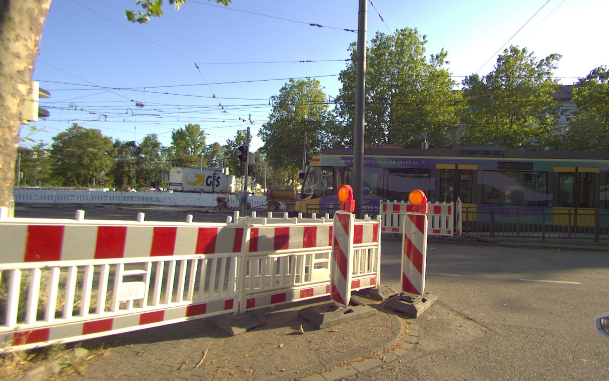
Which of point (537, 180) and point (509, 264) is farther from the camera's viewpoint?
point (537, 180)

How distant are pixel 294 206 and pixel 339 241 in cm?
972

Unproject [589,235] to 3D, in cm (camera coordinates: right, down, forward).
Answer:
(914, 133, 1011)

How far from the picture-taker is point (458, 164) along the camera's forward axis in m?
12.2

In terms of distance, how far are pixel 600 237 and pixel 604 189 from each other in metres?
3.04

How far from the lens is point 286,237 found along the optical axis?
366cm

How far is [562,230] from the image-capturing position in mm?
11258

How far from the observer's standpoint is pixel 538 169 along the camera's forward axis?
38.8ft

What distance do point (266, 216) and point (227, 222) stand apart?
4.24 metres

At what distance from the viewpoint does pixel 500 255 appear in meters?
7.64

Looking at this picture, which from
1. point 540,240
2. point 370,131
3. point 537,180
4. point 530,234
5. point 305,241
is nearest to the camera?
point 305,241

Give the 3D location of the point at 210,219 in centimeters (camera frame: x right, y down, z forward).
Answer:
(-455, 122, 1478)

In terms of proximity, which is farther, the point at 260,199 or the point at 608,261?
the point at 260,199

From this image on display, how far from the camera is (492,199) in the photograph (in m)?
12.0

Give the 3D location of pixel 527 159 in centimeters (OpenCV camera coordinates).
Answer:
(839, -121, 1188)

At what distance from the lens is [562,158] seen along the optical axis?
11760mm

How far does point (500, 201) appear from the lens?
11950mm

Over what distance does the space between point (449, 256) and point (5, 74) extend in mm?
7894

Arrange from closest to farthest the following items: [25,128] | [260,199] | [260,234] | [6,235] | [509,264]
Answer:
[6,235] → [25,128] → [260,234] → [509,264] → [260,199]

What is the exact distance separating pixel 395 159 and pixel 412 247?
883cm

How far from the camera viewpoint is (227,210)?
21.5m

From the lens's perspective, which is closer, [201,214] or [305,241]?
[305,241]

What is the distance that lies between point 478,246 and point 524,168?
5.29 meters
